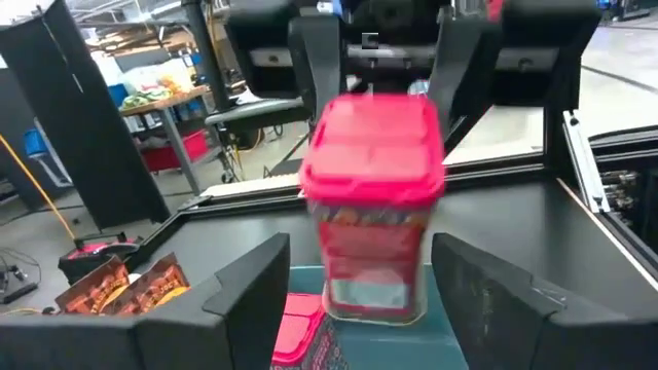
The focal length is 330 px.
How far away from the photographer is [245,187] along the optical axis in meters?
0.808

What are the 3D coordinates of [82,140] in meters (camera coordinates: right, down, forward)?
(-2.046, -0.391, 2.705)

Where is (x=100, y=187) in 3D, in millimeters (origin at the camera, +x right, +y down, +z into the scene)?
(-2025, -3, 2882)

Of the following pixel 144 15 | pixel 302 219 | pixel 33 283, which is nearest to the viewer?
pixel 302 219

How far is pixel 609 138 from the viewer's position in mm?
574

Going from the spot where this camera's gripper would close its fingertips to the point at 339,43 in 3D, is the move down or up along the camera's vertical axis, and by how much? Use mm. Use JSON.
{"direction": "up", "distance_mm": 92}

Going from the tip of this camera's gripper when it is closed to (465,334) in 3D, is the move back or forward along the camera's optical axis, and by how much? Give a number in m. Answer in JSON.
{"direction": "back", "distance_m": 0.025}

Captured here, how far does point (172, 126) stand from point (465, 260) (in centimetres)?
307.0

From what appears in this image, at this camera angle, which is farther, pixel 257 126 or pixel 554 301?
pixel 257 126

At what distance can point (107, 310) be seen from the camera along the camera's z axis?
0.272 meters

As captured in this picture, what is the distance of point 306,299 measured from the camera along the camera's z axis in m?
0.284

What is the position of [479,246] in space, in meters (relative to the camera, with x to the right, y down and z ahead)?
(0.189, 0.075, 0.425)

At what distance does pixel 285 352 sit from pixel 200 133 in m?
3.316

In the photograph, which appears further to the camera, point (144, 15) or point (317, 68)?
point (144, 15)

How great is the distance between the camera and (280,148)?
4117 mm

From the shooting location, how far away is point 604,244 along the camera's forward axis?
0.378 m

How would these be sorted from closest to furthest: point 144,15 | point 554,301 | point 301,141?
point 554,301 < point 301,141 < point 144,15

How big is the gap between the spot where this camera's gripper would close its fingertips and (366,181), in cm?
2.8

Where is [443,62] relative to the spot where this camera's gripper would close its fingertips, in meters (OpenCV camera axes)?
(0.043, -0.079, 0.048)

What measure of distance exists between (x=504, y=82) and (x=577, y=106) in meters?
0.393

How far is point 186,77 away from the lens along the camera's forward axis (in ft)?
9.985

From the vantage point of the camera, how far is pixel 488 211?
1.603 ft

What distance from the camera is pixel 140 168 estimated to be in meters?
2.578

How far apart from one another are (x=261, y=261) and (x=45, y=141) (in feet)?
13.791

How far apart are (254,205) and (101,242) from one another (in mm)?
1745

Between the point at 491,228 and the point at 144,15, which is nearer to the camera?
the point at 491,228

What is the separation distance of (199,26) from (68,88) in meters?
2.243
